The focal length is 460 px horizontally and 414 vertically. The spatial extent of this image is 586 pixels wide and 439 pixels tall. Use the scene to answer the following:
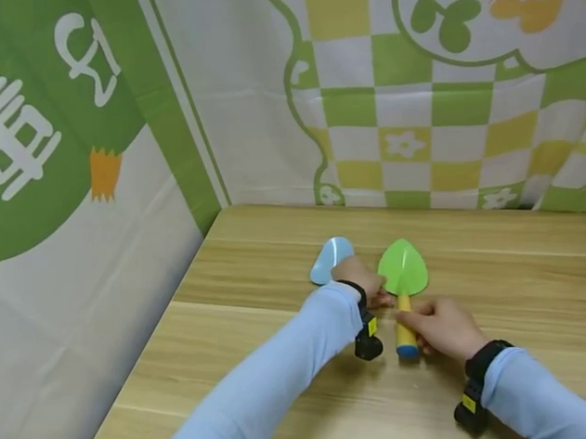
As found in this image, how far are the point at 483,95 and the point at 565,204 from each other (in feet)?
0.811

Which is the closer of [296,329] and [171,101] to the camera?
[296,329]

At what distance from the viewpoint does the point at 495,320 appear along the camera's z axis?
0.588m

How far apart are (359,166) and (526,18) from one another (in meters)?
0.312

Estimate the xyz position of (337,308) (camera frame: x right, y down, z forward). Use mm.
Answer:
(48, 106, 490)

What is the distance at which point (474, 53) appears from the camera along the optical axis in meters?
0.514

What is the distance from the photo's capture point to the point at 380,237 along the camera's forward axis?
0.727 meters

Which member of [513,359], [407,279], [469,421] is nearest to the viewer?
[513,359]

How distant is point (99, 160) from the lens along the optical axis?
1.918ft

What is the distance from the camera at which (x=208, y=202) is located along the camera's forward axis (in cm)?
81.6

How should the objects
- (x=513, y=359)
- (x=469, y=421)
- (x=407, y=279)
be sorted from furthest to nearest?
(x=407, y=279) → (x=469, y=421) → (x=513, y=359)

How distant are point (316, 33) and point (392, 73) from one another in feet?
0.385

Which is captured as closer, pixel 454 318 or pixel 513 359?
pixel 513 359

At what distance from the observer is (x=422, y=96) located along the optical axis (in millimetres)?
577

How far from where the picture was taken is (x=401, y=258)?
2.141 ft

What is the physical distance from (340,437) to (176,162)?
1.619 feet

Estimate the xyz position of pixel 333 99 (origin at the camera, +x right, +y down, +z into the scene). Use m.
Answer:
(0.055, -0.182, 0.613)

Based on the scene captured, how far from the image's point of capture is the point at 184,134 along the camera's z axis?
2.389ft

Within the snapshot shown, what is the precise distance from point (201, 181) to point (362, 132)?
0.299 meters

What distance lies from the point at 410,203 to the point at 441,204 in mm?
51

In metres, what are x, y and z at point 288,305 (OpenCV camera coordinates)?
(-0.006, 0.136, 0.655)

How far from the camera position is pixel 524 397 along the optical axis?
1.334ft
